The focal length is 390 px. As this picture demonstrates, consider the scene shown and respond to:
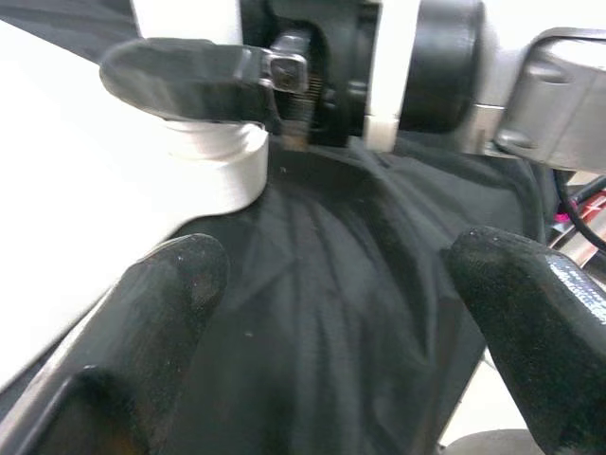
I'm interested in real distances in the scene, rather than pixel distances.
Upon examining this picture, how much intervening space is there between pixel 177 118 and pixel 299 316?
0.09 meters

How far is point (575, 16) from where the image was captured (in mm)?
91

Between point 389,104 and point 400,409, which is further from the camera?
point 400,409

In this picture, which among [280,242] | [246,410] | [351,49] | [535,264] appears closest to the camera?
[535,264]

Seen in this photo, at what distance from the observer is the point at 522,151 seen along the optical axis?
0.12 m

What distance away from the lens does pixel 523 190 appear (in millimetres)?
229

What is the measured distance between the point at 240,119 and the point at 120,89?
3.6 centimetres

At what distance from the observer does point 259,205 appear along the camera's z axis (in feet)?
0.65

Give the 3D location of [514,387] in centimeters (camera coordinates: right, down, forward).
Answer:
(3.9, 3.0, 7.2)

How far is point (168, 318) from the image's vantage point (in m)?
0.07

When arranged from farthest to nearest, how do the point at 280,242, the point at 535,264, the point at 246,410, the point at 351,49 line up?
the point at 280,242, the point at 246,410, the point at 351,49, the point at 535,264

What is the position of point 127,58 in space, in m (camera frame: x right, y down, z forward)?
(-0.049, -0.047, 0.106)

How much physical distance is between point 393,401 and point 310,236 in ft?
0.26

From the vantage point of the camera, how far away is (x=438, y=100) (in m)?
0.11

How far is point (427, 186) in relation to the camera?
0.22m

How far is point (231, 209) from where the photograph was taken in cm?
18.2

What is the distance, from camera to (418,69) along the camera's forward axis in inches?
4.03

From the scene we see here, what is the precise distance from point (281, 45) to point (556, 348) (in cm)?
9.4

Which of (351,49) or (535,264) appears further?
(351,49)

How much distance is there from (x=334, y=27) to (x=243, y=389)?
0.408ft

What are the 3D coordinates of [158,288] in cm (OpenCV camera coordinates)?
(-2.6, 1.1, 6.8)

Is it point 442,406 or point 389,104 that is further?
point 442,406

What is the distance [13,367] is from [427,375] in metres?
0.14
